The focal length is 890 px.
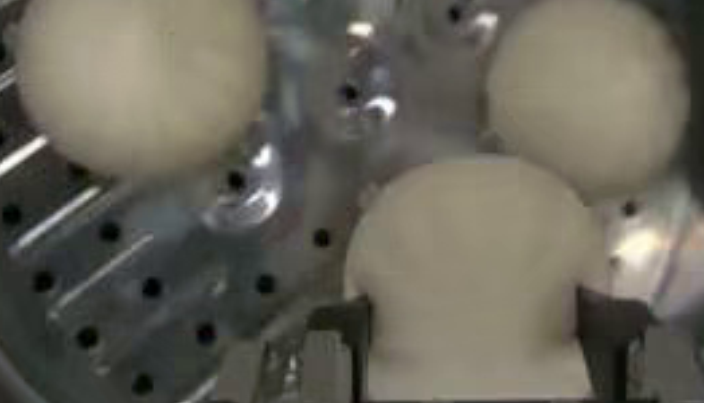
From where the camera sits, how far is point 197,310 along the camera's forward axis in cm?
30.3

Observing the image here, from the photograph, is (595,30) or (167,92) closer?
(167,92)

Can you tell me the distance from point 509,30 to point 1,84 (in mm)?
174

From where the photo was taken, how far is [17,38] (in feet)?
0.899

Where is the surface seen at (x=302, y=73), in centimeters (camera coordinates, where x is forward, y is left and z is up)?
(31.6, 1.7, 4.6)

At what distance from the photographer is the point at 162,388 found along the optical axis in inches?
11.75

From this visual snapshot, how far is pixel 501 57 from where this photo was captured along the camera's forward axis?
31.5 cm

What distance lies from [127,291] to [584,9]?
7.16 inches

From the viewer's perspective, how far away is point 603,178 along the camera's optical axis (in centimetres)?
30.1

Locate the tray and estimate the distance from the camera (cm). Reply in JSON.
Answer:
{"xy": [111, 224], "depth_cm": 30.0}

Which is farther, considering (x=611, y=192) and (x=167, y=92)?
(x=611, y=192)

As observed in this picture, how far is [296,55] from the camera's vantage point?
0.316 metres

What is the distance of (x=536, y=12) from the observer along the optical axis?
1.034ft

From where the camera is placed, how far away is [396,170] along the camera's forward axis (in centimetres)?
32.0

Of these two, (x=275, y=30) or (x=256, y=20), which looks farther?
(x=275, y=30)

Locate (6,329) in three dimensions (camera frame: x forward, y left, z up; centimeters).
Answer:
(28.4, 10.4, -3.8)

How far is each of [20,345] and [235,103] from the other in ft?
0.321
